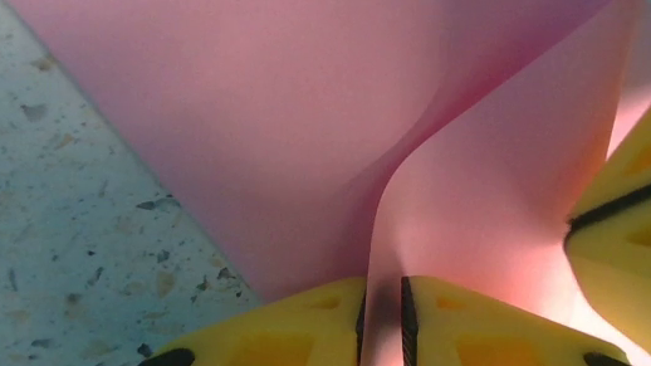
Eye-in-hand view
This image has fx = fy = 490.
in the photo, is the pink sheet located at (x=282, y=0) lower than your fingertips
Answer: no
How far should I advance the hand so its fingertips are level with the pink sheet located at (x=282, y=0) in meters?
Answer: 0.013
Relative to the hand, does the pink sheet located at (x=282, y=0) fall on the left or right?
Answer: left
